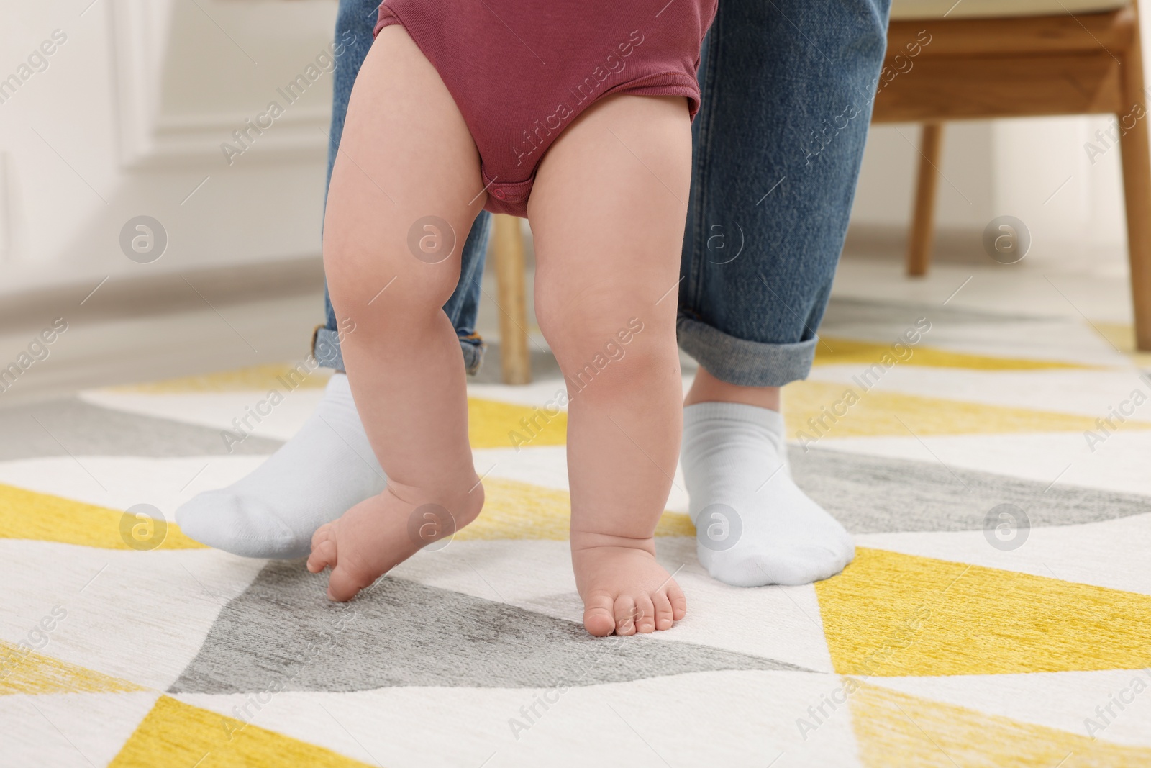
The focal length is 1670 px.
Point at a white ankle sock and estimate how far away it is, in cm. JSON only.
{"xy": [291, 486], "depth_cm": 117.5}
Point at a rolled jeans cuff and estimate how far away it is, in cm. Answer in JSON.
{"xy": [335, 356], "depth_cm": 126.1}
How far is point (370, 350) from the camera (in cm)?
105.2
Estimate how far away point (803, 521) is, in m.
1.176
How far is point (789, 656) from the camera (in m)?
1.016
